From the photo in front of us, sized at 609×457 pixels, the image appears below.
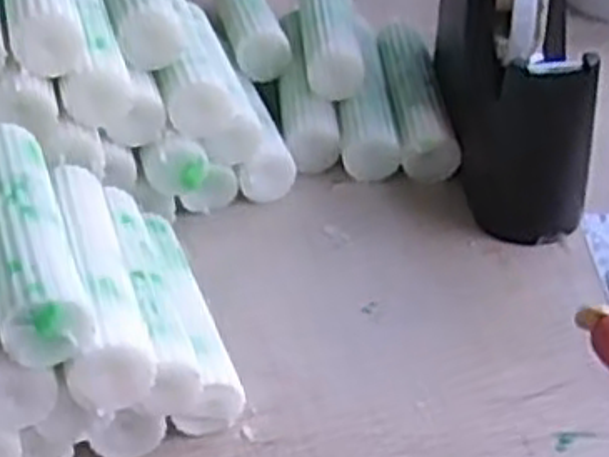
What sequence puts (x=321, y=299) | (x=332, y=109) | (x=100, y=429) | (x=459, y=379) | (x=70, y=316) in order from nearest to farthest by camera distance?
(x=70, y=316) → (x=100, y=429) → (x=459, y=379) → (x=321, y=299) → (x=332, y=109)

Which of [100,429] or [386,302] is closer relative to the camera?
[100,429]

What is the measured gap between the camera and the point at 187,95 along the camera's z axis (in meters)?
0.544

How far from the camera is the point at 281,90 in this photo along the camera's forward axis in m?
0.656

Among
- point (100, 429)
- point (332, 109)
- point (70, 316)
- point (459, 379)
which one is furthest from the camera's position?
point (332, 109)

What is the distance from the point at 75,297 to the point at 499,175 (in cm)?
25.9

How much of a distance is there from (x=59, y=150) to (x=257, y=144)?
121 millimetres

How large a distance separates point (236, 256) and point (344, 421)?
0.436 ft

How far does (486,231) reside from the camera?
576mm

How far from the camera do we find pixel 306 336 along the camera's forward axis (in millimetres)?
520

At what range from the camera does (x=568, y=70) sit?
0.511 metres

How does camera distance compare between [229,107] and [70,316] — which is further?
[229,107]

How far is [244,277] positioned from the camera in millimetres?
553

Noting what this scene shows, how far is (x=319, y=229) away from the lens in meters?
0.582

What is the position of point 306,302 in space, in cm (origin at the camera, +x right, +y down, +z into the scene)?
(0.1, 3.8, 53.9)

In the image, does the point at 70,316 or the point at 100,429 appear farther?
the point at 100,429

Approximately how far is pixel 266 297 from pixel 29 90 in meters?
0.155

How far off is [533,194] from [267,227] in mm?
145

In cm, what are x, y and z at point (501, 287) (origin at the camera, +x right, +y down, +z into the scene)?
(10.2, 3.1, 54.0)

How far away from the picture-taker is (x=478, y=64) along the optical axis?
58.8 centimetres

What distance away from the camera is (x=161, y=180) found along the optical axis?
55.9 cm

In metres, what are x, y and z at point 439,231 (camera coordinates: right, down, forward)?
(0.074, 0.002, 0.577)
